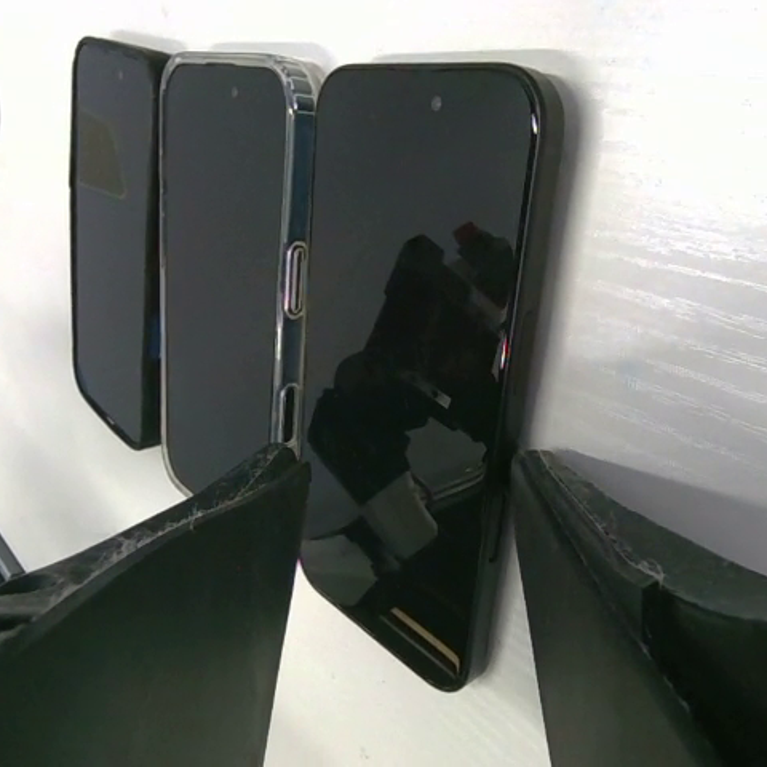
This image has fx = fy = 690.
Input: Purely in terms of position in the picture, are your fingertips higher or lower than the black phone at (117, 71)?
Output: In the picture, the fingertips appear lower than the black phone at (117, 71).
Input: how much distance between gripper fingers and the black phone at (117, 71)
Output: About 18.9 centimeters straight-line.
